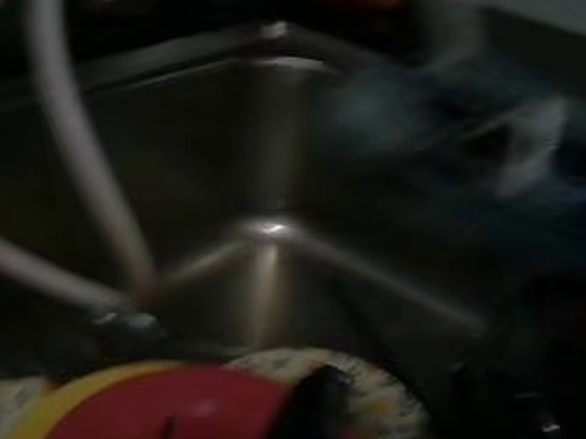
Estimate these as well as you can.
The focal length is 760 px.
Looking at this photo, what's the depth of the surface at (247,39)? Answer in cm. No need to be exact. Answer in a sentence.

The distance between the lens and the surface at (247,39) is 69 cm.

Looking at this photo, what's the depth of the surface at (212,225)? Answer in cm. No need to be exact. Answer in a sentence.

The distance between the lens and the surface at (212,225) is 70 cm.

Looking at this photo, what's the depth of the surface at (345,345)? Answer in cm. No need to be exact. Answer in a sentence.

The distance between the lens and the surface at (345,345) is 67 cm.

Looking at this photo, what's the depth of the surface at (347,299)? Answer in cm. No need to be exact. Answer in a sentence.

The distance between the lens and the surface at (347,299) is 71 cm.

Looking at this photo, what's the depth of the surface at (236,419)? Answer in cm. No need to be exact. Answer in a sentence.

The distance between the lens and the surface at (236,419) is 53 cm.

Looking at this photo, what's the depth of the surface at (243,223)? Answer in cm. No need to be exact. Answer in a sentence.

The distance between the lens and the surface at (243,223) is 72 cm.

